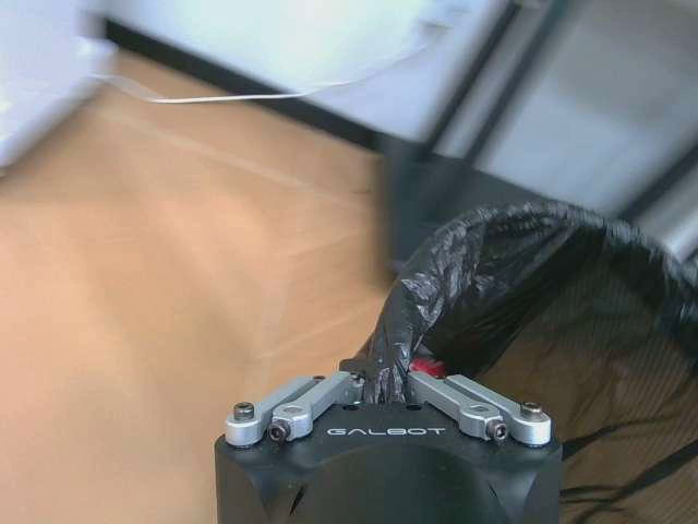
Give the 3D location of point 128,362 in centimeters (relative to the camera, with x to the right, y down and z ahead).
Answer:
(-25.7, 10.9, 49.0)

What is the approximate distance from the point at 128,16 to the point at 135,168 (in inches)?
15.24

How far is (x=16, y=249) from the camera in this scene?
1.727ft

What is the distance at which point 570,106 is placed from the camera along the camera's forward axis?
927 millimetres

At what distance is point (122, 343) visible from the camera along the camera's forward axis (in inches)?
19.76

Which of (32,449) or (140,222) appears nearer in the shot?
(32,449)

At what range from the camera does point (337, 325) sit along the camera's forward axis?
2.111 ft

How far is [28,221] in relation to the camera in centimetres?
55.7

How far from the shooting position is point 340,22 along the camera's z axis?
83.6 cm

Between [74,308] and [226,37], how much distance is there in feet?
2.08

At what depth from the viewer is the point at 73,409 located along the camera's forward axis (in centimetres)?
43.8

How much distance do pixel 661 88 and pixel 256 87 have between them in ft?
2.80

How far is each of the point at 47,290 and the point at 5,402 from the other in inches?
5.47

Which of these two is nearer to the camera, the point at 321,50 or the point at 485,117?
the point at 485,117

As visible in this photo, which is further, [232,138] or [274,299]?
[232,138]

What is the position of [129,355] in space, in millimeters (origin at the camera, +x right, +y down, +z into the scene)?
(-259, 101, 496)

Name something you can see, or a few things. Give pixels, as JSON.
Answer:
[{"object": "black liner", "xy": [458, 277]}]

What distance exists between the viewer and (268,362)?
56.0 cm
